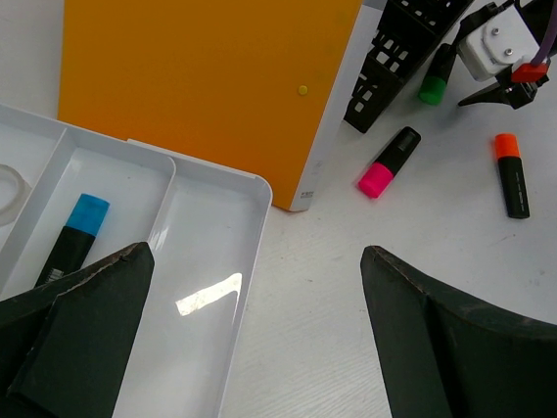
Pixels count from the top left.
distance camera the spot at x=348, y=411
0.328 meters
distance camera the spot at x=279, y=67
0.313 meters
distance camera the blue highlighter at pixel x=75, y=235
0.311 meters
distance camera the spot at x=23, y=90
0.368 meters
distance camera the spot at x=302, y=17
0.293 meters
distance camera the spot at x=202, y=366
0.314 meters
